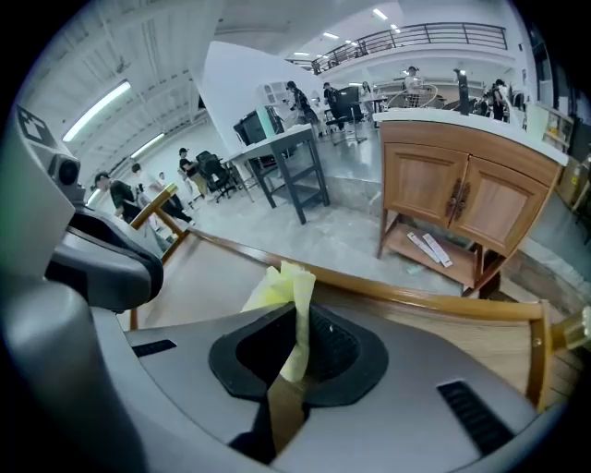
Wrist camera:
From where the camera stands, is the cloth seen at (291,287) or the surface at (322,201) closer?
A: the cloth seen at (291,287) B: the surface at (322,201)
A
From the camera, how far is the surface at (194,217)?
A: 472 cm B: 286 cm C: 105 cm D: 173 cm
B
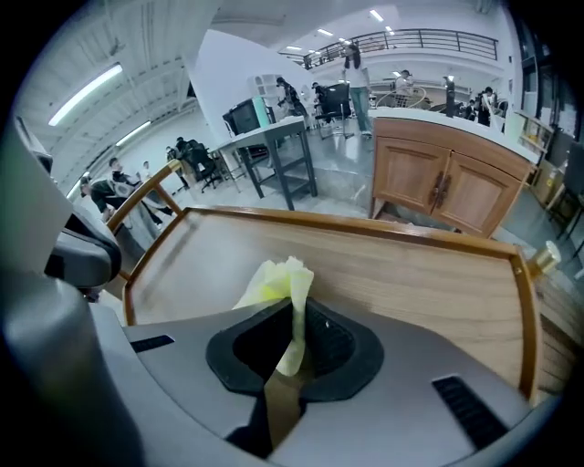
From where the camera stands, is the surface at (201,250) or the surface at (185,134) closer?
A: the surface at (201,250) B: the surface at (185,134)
A
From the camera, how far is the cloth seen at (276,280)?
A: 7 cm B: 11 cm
B
